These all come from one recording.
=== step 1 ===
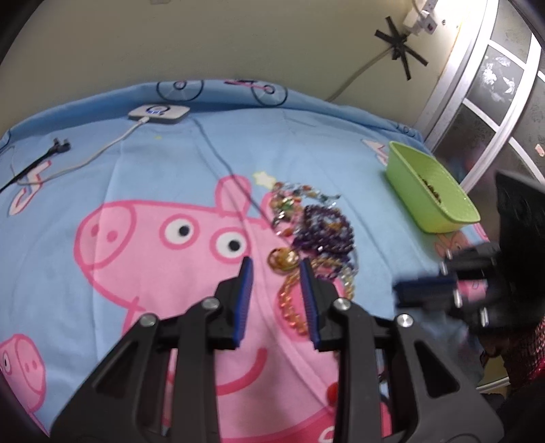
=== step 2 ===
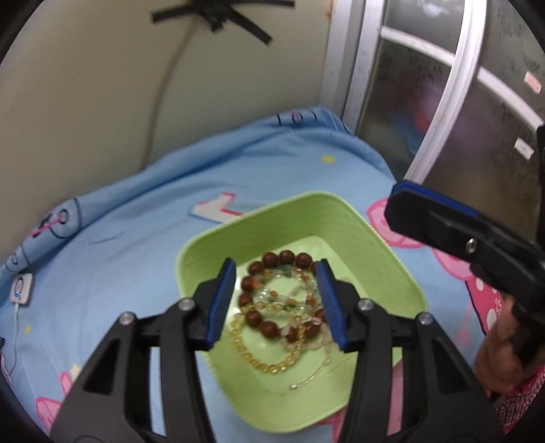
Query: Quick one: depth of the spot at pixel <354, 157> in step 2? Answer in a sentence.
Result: The spot at pixel <354, 157> in step 2 sits about 0.355m away.
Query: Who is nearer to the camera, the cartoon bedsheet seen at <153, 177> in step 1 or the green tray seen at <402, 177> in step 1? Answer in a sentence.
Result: Pretty sure it's the cartoon bedsheet.
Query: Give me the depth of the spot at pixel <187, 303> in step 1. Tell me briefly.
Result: 0.126m.
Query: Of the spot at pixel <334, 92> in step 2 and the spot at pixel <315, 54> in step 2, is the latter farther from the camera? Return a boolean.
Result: False
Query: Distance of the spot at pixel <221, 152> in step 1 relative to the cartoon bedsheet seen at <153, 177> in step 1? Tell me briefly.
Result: 0.087m or so.
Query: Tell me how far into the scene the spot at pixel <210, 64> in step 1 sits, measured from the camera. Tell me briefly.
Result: Estimated at 0.274m.
